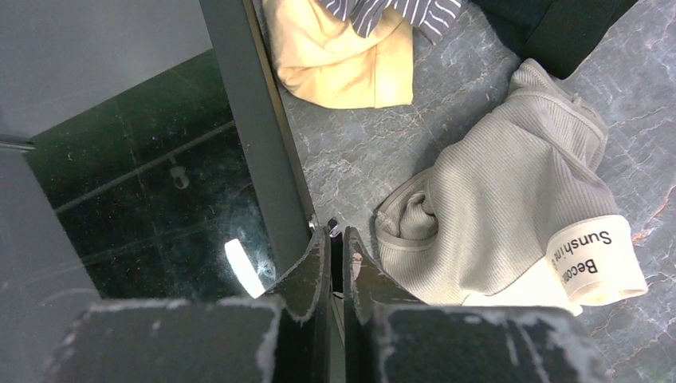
How distant is pixel [595, 25] from pixel [360, 131]?
1) 4 inches 2) 6 inches
2)
So how far away from us is pixel [422, 182] in this picture?
1) 21 inches 2) 10 inches 3) 4 inches
2)
Work out how far pixel [529, 38] is from pixel [249, 116].
1) 4 inches 2) 8 inches 3) 2 inches
2)
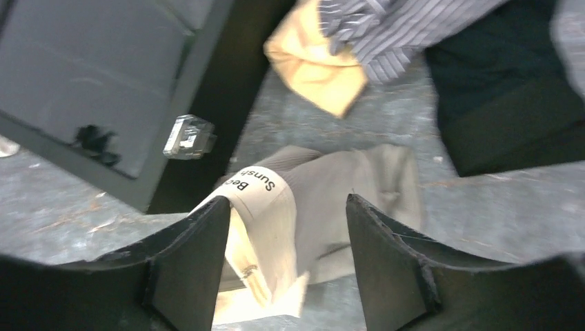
How distant is pixel [341, 168] from pixel [434, 63]?
1) 5 inches 2) 2 inches 3) 1 inch 4) 10 inches
1)
So how far away from us is pixel [497, 120] in this picture?
1) 15 inches 2) 8 inches
2)
Work out how far pixel [218, 200] is from pixel [344, 172].
1) 11 inches 2) 1 inch 3) 3 inches 4) 5 inches
4)
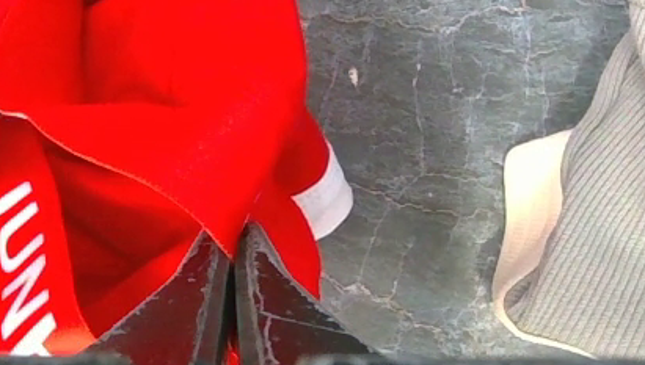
How distant is pixel [524, 155] from pixel [267, 7]?
1) 4 inches 2) 6 inches
1)
So how far away from us is pixel [269, 231] in this picture?
1) 6 inches 2) 3 inches
1)
Work out how far pixel [448, 162] is from pixel [269, 231].
1) 3 inches 2) 6 inches
1)
